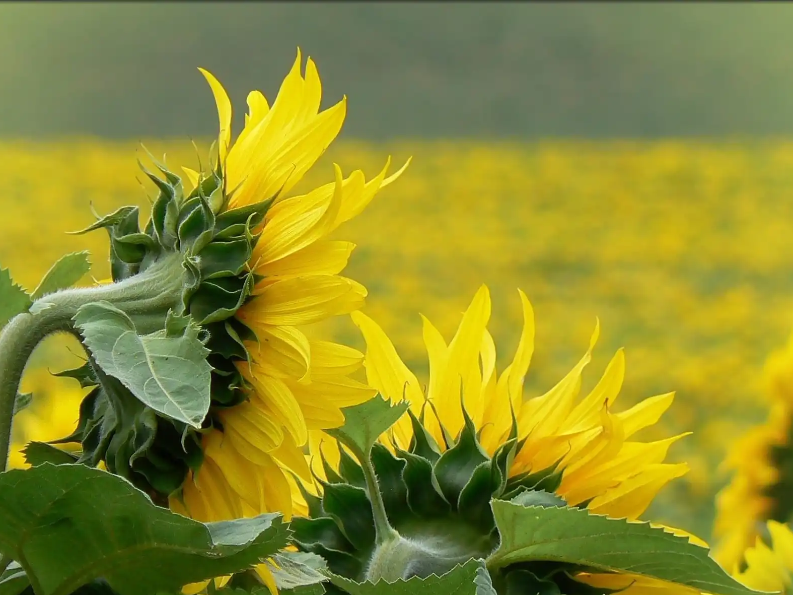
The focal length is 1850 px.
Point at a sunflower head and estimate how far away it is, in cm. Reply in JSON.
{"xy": [238, 311], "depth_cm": 80.6}
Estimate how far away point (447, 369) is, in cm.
94.4
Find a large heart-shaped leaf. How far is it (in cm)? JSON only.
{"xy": [96, 530], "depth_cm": 72.8}
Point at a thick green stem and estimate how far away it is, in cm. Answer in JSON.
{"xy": [1, 427], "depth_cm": 74.8}
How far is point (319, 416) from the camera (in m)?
0.810
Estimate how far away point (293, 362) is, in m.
0.799
